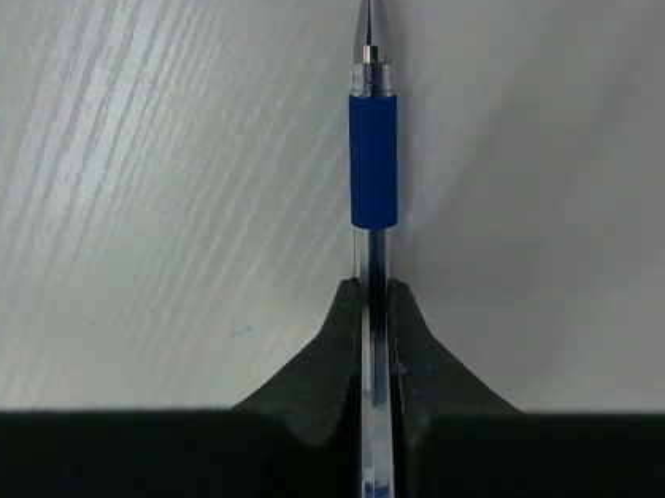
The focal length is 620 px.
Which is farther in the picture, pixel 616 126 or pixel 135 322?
pixel 135 322

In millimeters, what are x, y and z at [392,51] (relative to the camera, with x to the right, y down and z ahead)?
(13, -42, 130)

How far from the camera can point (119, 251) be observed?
0.155 meters

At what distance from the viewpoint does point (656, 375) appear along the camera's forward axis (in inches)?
6.08

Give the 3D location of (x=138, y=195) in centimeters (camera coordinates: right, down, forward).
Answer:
(-4.5, -1.3, 14.9)

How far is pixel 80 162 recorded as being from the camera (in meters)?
0.147

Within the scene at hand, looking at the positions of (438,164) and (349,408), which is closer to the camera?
(349,408)

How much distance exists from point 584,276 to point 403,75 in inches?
2.57

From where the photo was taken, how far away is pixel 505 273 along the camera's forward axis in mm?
148

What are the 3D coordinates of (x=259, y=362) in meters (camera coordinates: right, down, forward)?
(-0.018, 0.029, 0.163)

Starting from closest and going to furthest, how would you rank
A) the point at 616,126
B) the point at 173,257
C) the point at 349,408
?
the point at 349,408
the point at 616,126
the point at 173,257

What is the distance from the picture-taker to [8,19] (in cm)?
13.6

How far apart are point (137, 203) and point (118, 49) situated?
0.116 ft

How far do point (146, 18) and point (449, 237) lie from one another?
0.083m

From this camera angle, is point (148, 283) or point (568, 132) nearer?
point (568, 132)

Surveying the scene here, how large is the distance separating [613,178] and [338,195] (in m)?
0.063

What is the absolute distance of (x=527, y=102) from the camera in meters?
0.132

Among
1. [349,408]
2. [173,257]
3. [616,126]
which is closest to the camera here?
[349,408]

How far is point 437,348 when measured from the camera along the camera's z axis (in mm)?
104

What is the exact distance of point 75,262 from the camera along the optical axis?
157mm

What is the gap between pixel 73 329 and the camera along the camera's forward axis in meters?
0.164

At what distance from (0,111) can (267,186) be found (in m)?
0.062

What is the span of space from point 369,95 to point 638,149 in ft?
0.205
